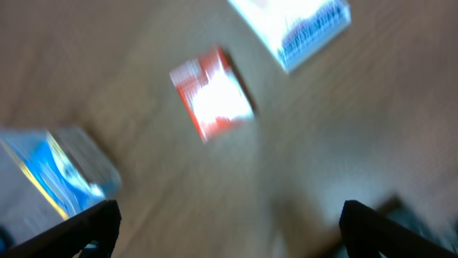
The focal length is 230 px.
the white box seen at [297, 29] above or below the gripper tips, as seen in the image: above
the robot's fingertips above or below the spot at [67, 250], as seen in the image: above
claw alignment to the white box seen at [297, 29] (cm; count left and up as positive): -7.0, 6.5
